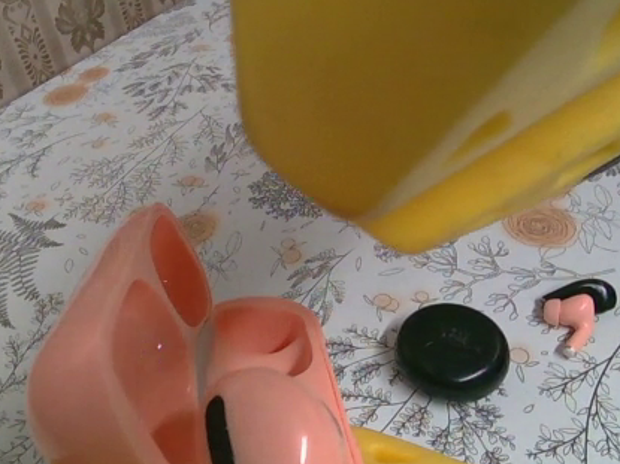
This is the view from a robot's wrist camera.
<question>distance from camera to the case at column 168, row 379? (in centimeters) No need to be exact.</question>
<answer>Looks like 7 cm.</answer>
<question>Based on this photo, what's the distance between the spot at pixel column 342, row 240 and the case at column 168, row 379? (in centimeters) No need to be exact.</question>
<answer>I'd say 28 cm.</answer>
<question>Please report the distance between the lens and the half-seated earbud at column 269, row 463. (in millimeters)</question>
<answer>Depth: 49 mm.</answer>
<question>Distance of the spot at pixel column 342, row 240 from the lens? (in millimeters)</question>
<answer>About 343 mm.</answer>
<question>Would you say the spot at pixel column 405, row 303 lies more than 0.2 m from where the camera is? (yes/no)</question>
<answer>Yes.</answer>
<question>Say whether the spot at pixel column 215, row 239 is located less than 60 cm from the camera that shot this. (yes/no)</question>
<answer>Yes.</answer>
